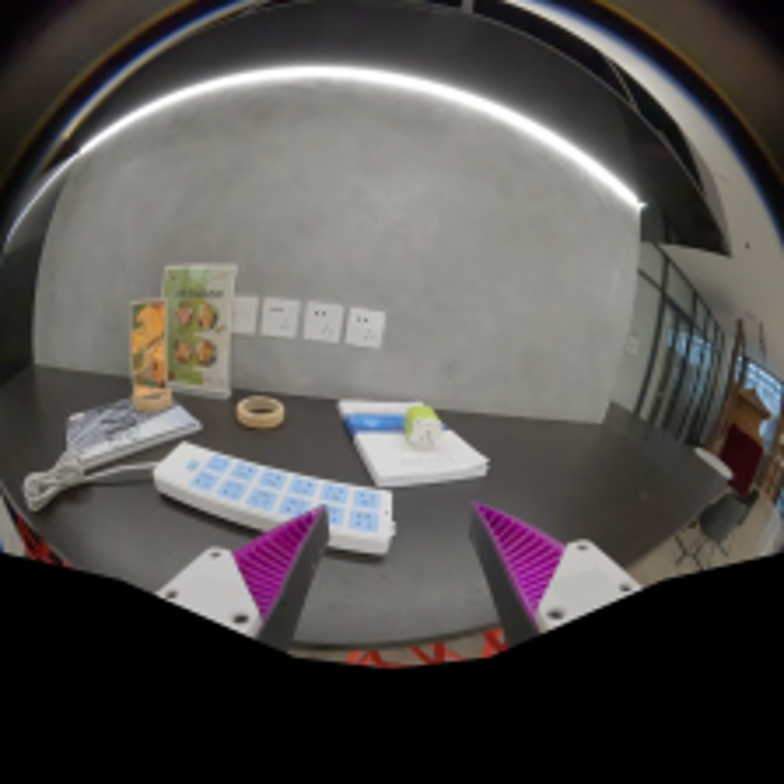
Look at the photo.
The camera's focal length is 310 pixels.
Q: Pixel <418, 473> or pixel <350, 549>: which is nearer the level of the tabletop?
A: Pixel <350, 549>.
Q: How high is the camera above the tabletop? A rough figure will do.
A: About 292 mm.
